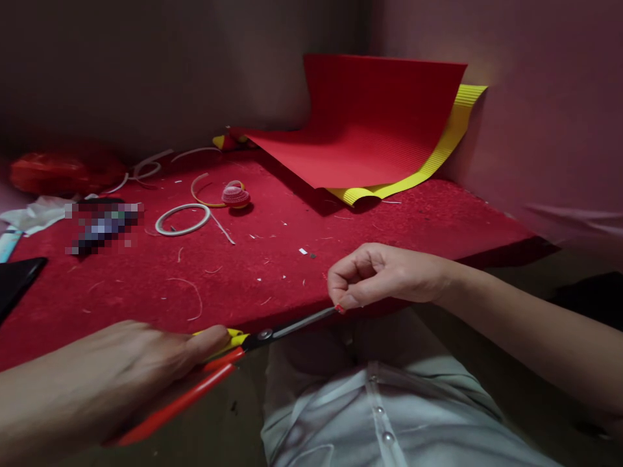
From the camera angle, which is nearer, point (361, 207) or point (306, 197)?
point (361, 207)

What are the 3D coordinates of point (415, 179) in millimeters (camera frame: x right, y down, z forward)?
(175, -120, 340)

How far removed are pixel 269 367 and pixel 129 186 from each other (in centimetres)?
58.1

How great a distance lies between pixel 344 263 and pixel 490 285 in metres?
0.12

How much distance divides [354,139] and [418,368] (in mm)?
598

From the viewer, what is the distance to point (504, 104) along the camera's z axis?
0.23 meters

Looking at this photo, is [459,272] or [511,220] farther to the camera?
[511,220]

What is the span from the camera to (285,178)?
39.9cm

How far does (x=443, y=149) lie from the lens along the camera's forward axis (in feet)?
1.01

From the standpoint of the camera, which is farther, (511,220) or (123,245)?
(123,245)

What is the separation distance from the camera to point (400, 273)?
0.15 meters

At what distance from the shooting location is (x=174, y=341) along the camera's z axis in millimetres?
134

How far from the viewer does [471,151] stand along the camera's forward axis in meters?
0.29

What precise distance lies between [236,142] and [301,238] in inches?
15.68

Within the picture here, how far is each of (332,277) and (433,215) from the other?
0.21 m

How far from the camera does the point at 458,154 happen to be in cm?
30.2

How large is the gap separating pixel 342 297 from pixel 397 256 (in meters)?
0.06

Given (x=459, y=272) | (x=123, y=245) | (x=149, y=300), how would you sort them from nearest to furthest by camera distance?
(x=459, y=272) → (x=149, y=300) → (x=123, y=245)

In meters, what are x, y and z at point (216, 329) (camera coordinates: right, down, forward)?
(-0.071, 0.096, 0.157)

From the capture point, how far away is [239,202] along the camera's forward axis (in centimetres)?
33.0

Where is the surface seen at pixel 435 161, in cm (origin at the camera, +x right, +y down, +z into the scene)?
(20.0, -15.5, 32.7)

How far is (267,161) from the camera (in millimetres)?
443

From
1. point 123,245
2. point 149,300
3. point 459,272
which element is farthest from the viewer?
point 123,245
